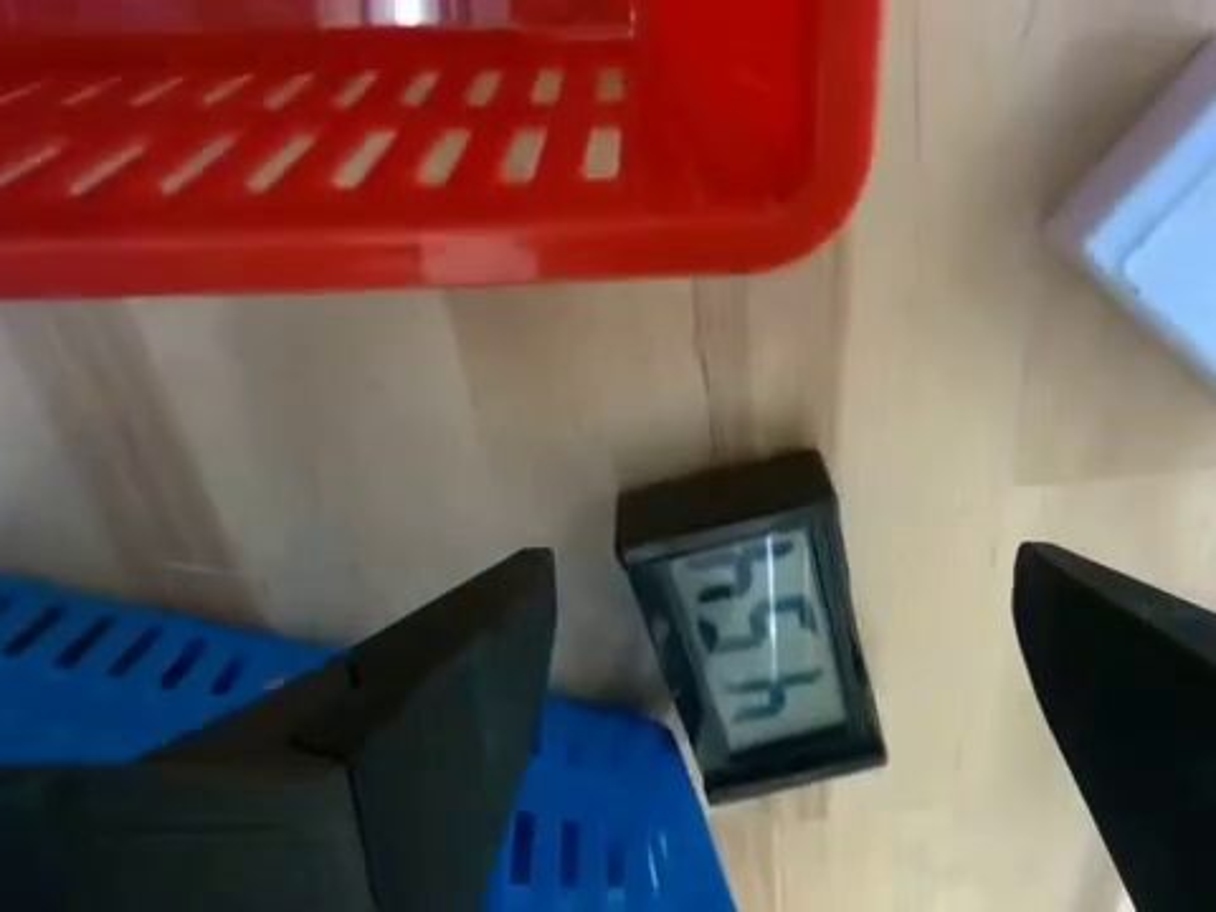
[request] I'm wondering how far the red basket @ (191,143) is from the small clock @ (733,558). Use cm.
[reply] approx. 8.8 centimetres
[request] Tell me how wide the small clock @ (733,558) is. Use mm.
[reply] approx. 33 millimetres
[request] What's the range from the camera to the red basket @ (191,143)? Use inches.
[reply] approx. 3.0 inches
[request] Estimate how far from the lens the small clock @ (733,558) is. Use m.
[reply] approx. 0.131 metres
